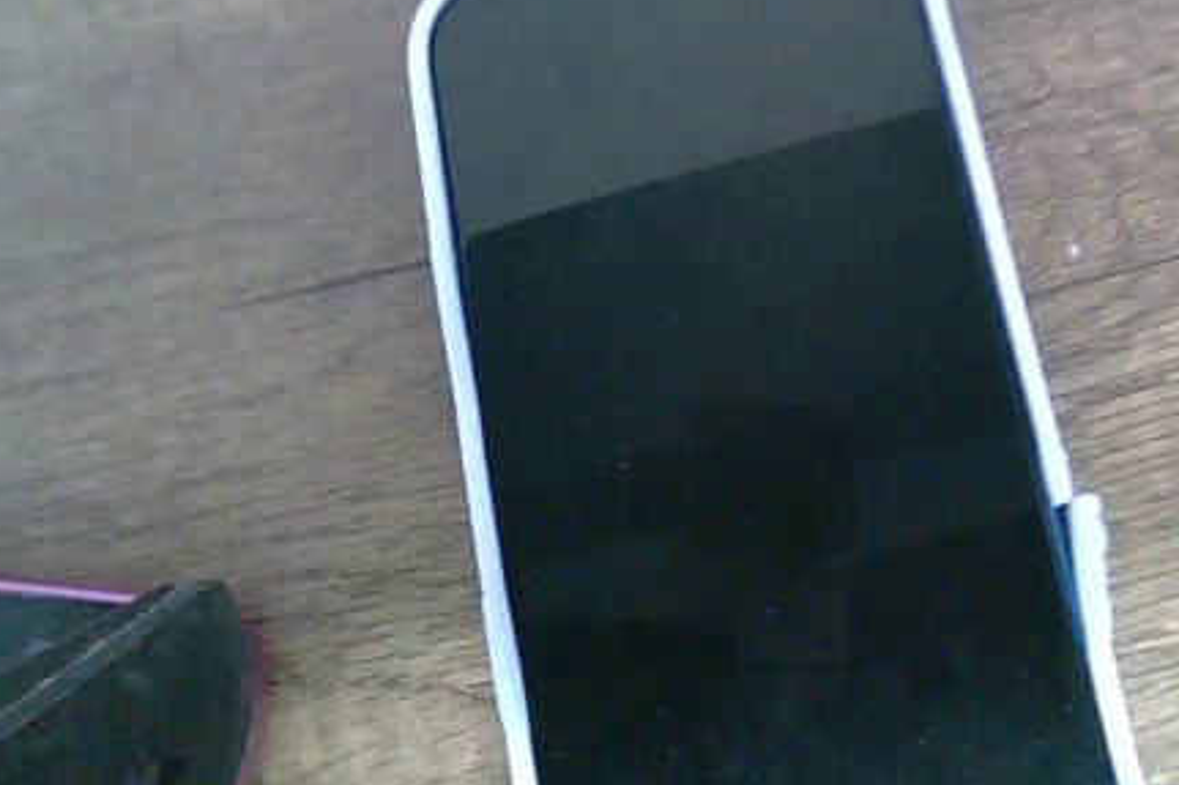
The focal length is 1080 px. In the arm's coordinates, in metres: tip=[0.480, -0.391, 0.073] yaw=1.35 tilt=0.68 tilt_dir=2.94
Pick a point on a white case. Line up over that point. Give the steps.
White case: pixel (750, 408)
Spot straight below the gripper: (746, 606)
Error right in the image ≈ 0.001 m
Error up in the image ≈ 0.025 m
Image right, in the arm's axes = (cos(yaw), sin(yaw)) = (cos(1.35), sin(1.35)) = (0.219, 0.976)
Image up, in the arm's axes = (-sin(yaw), cos(yaw)) = (-0.976, 0.219)
Move = error right · image right + error up · image up = 0.001 · (0.219, 0.976) + 0.025 · (-0.976, 0.219) = (-0.024, 0.006) m
Goal = tip + move = (0.480, -0.391) + (-0.024, 0.006) = (0.456, -0.385) m
Distance to move = √((-0.024)² + 0.006²) = 0.025 m
Lined up before the move (within 0.02 m)? 0.025 ≥ 0.02, so no
